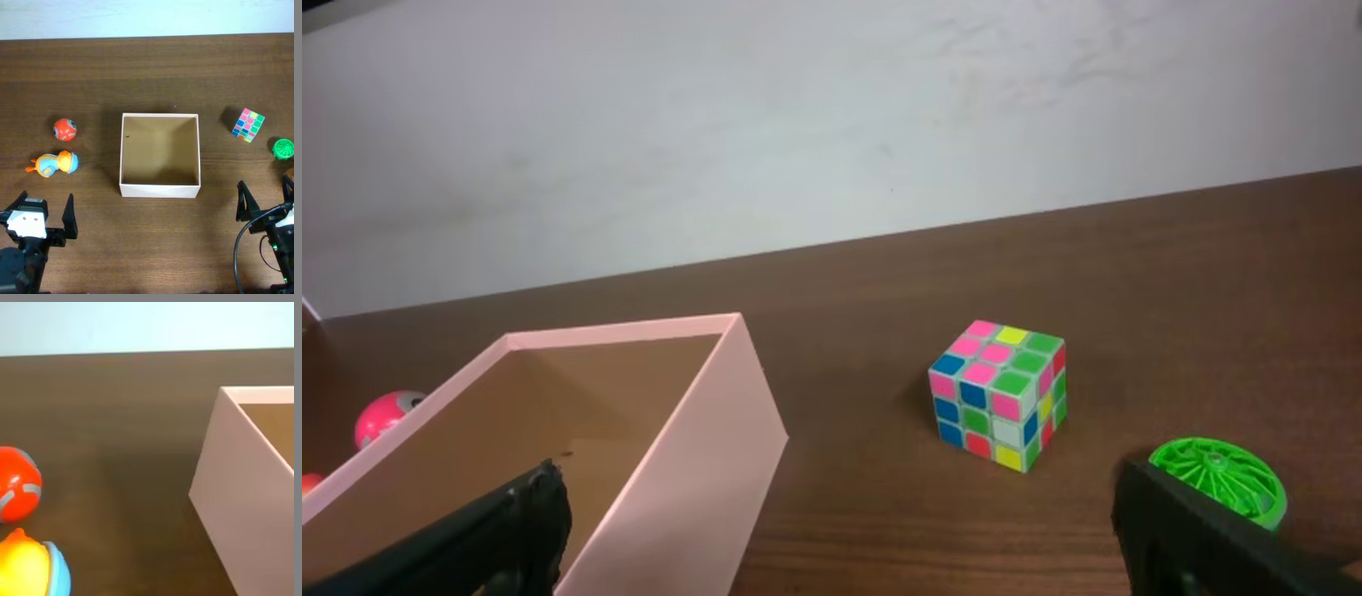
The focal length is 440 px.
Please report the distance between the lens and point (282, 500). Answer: Approximately 0.265 m.
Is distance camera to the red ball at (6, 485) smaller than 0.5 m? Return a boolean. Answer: True
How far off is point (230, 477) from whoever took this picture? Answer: Approximately 0.321 m.
